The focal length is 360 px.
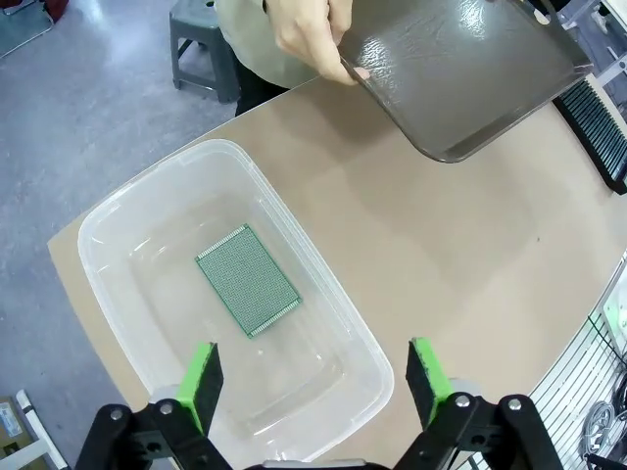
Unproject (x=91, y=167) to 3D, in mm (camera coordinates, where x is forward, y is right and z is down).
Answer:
(1253, -922, -300)

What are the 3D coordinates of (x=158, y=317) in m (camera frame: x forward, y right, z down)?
(0.400, -0.191, 0.095)

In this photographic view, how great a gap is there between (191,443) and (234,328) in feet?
1.120

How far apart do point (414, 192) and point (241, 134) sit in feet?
0.832

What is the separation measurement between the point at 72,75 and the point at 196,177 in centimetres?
158.4

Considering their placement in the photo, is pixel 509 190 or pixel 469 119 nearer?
pixel 469 119

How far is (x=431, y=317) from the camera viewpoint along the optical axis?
1.469 feet

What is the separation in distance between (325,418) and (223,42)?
4.027ft

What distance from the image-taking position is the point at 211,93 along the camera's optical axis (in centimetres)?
139.9

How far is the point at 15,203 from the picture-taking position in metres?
1.160

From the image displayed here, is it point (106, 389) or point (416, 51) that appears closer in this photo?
point (416, 51)

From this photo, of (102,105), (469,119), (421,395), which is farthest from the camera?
(102,105)

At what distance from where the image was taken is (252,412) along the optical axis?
15.47 inches

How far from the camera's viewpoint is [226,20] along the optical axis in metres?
0.517

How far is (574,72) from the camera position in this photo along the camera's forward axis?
13.99 inches

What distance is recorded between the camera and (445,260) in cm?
46.7

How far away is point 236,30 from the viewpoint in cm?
52.4
